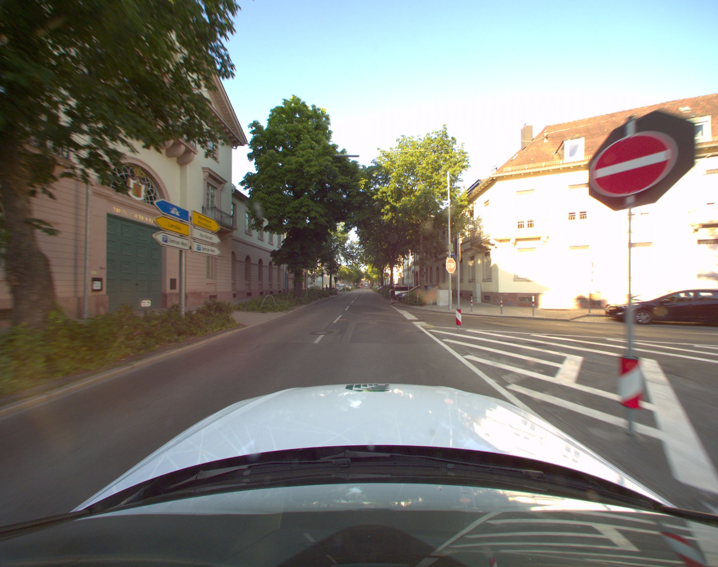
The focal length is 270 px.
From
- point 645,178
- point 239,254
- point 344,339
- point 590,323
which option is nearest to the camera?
point 645,178

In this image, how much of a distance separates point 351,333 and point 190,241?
20.3ft

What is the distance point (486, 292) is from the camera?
63.2 feet

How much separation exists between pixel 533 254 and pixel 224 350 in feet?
57.8

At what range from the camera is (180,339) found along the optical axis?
7.44 metres

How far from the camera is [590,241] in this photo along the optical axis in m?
15.5

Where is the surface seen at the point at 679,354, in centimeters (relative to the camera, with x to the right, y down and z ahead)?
(690, 157, 588)

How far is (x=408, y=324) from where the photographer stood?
1054cm

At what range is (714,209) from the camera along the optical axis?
13.2 m

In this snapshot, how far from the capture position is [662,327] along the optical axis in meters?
10.2

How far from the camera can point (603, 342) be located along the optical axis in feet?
23.1

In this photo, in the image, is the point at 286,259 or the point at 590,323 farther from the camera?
the point at 286,259

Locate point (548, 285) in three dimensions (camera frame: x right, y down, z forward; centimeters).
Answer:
(1123, 18, 1634)

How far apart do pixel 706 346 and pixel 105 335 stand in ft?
45.6

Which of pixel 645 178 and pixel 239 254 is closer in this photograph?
pixel 645 178

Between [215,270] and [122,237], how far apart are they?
22.8 ft

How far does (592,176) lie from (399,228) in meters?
20.9

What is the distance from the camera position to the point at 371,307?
64.7 feet

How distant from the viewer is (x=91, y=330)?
205 inches

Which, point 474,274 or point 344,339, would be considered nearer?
point 344,339

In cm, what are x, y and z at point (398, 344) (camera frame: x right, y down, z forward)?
(87, 158, 682)

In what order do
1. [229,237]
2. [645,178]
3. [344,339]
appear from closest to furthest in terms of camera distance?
[645,178] → [344,339] → [229,237]

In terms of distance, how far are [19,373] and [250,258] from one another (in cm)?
2341
